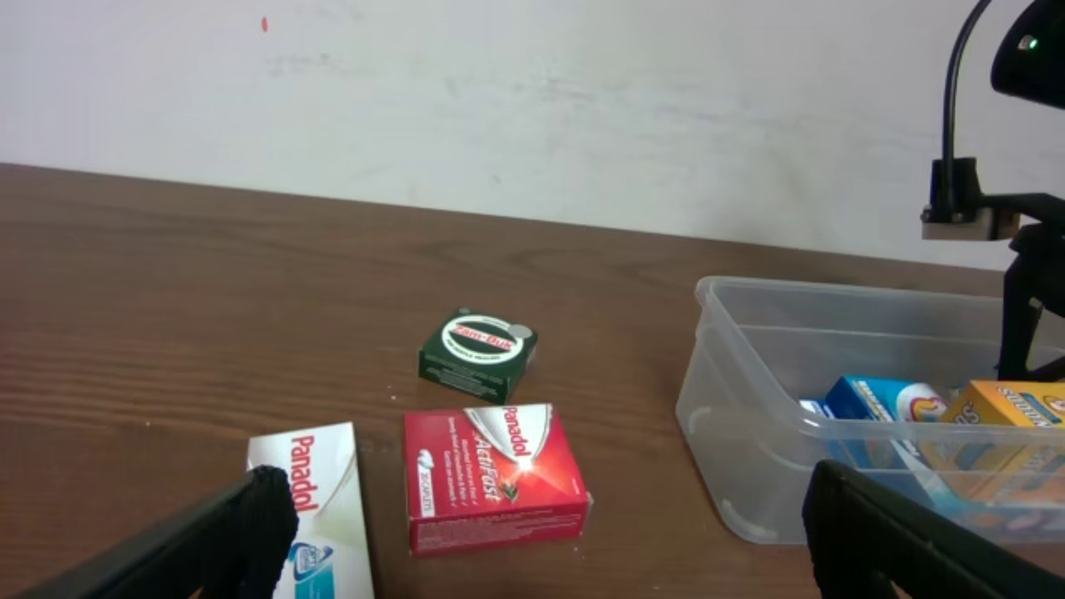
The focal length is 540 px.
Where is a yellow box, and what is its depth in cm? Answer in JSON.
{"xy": [1007, 405], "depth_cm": 28.8}
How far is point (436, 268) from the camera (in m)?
0.496
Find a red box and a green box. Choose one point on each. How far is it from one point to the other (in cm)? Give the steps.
Red box: pixel (496, 493), depth ≈ 26.1 cm
Green box: pixel (475, 355), depth ≈ 35.8 cm
Gap in the image plane ≈ 6.1 cm
Depth gap = 35.8 − 26.1 = 9.7 cm
Distance = √(gap in the image plane² + depth gap²) = √(6.1² + 9.7²) = 11.5 cm
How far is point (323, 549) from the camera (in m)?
0.226
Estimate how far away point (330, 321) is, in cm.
40.8
